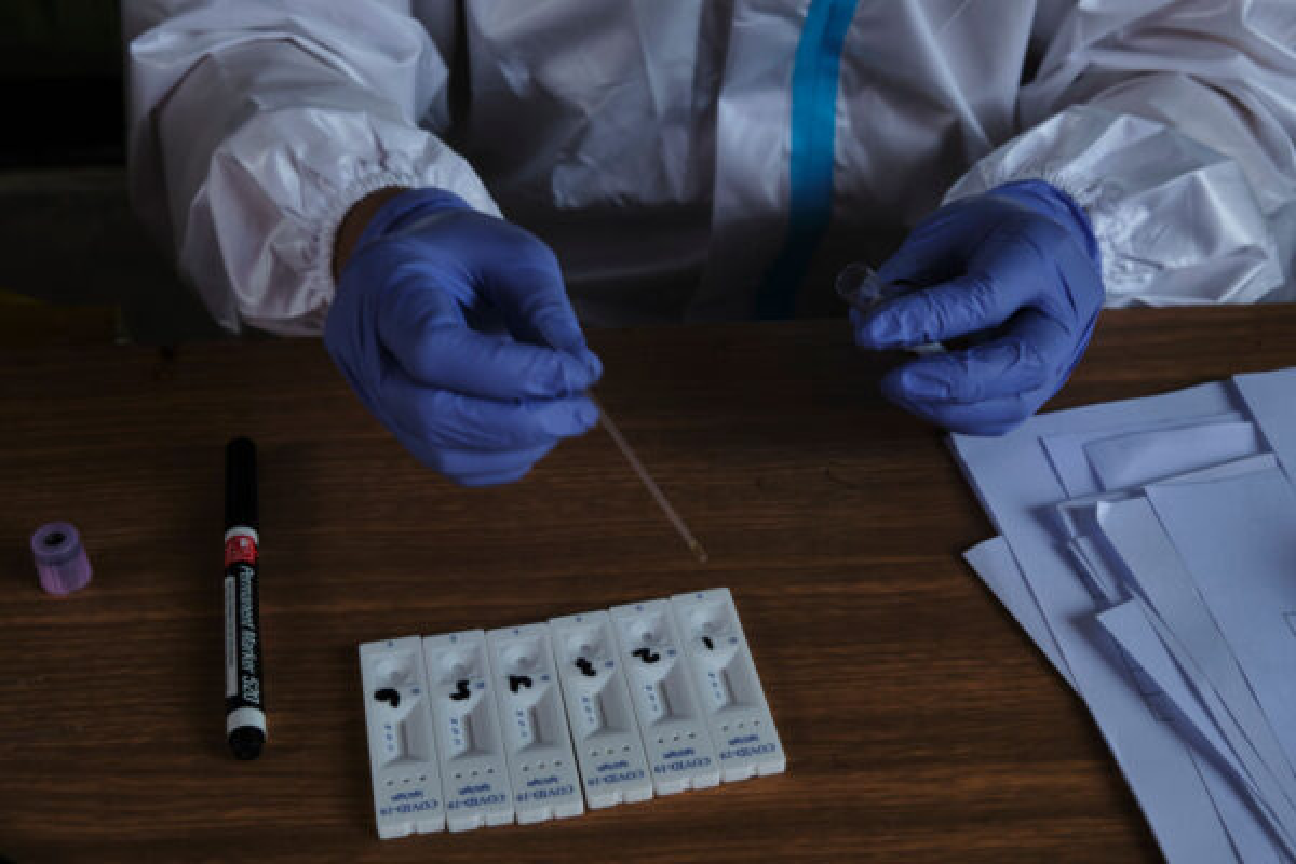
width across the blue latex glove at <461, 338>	0.09 m
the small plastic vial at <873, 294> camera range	0.77 m
